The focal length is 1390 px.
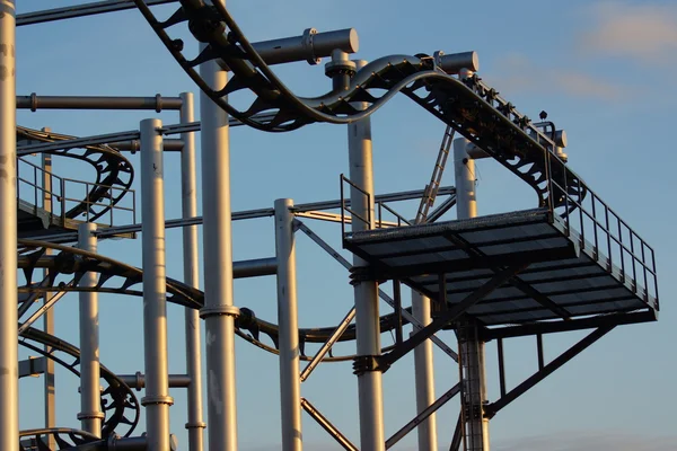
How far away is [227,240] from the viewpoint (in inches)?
762

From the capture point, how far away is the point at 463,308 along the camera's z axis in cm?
2188

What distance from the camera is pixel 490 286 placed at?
21.7 meters

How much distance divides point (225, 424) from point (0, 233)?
948cm

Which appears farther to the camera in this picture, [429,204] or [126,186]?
[126,186]

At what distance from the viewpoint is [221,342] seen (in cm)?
1908

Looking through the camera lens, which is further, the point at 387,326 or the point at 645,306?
the point at 387,326

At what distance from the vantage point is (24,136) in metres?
31.6

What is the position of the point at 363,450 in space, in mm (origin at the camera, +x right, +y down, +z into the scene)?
(392, 3474, 21516)

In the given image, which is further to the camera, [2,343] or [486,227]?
[486,227]

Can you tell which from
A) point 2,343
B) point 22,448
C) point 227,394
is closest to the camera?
point 2,343

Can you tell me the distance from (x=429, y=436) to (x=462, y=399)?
255 cm

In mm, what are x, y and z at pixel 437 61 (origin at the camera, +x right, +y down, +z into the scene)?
(1657, -2755, 23391)

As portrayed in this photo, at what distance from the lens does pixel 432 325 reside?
22.1 m

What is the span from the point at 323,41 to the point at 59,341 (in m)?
16.3

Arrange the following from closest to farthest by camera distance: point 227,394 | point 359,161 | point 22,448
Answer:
point 227,394
point 359,161
point 22,448

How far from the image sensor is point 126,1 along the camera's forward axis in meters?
19.0

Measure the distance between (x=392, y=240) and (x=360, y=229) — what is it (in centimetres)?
140

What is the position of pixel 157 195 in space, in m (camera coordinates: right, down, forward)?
(-3.13, -0.52, 24.06)

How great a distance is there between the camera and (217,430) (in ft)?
61.7

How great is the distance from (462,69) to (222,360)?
6.89 metres

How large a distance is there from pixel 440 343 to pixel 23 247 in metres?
8.84

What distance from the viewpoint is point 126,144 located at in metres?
33.7
